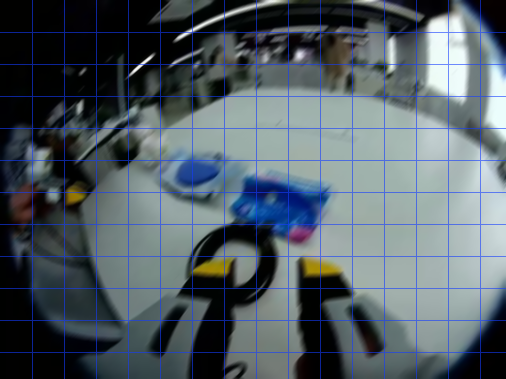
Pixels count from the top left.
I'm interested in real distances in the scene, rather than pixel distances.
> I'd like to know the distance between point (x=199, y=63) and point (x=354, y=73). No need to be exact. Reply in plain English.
Somewhere around 3.7 m.
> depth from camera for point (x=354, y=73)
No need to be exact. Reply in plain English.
Somewhere near 2.1 m.
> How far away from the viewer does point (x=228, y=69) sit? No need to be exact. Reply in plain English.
2.7 m from the camera.
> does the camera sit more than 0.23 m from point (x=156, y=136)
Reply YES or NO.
YES
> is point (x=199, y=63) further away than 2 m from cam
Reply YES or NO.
YES
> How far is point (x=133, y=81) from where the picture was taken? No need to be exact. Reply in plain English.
2.9 m, roughly.
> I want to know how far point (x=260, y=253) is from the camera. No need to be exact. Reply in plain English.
The depth is 0.2 m.
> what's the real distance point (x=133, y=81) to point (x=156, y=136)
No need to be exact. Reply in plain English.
The distance is about 4.9 m.
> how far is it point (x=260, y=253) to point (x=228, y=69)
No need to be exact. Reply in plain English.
They're about 3.5 m apart.
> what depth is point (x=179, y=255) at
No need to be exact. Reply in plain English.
Around 0.2 m.
